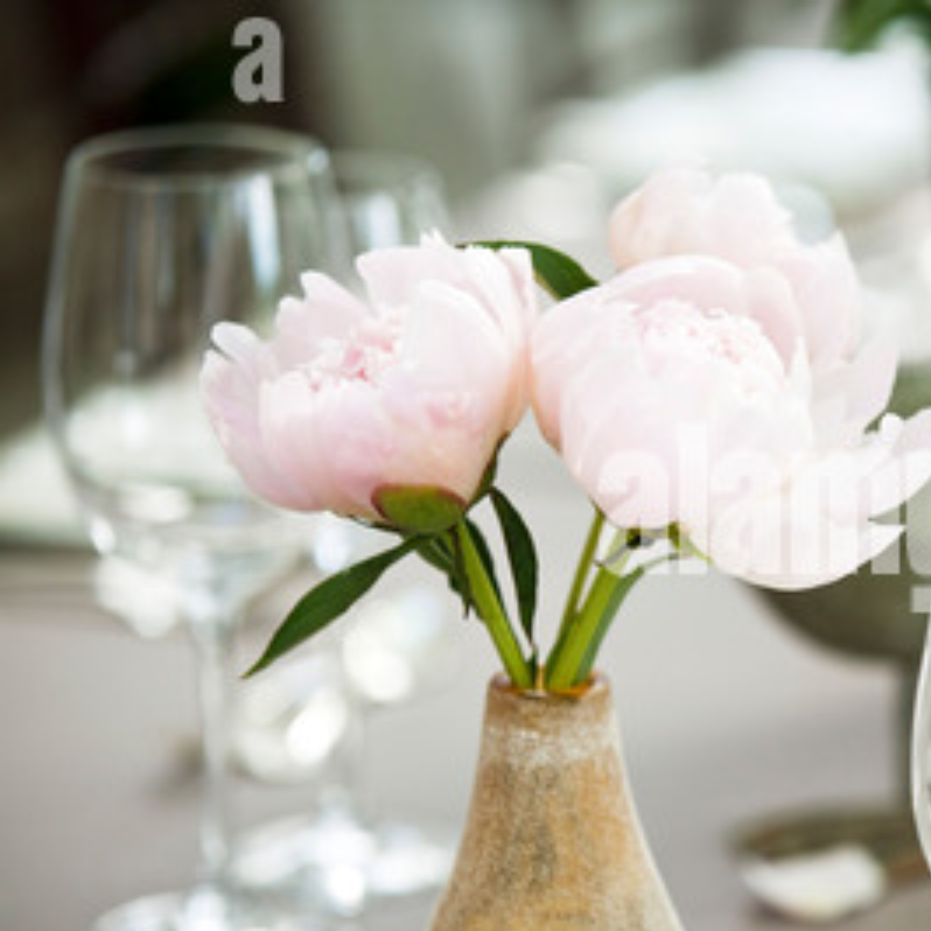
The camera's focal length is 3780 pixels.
Question: Give me the range from the camera to the wine glass stem seen at (215, 740). Reply in plain English.
Answer: The estimated depth of the wine glass stem seen at (215, 740) from the camera is 1079 millimeters.

Question: Find the depth of pixel (453, 439). Reply in plain English.
Answer: Pixel (453, 439) sits 802 millimeters from the camera.

Question: I'd like to know which is nearer the camera: pixel (29, 621) or pixel (313, 397). Reply in plain English.
Answer: Between pixel (313, 397) and pixel (29, 621), the nearer to the camera turns out to be pixel (313, 397).

Question: Distance of the pink peony flower seen at (733, 400) from the lens? Reply in plain English.
Answer: In this image, the depth of the pink peony flower seen at (733, 400) is roughly 795 millimeters.

Question: Could you tell me how far apart the wine glass stem seen at (215, 740) and the pink peony flower seen at (733, 400) really are? Reply in plain English.
Answer: The direct distance between the wine glass stem seen at (215, 740) and the pink peony flower seen at (733, 400) works out to 333 millimeters.

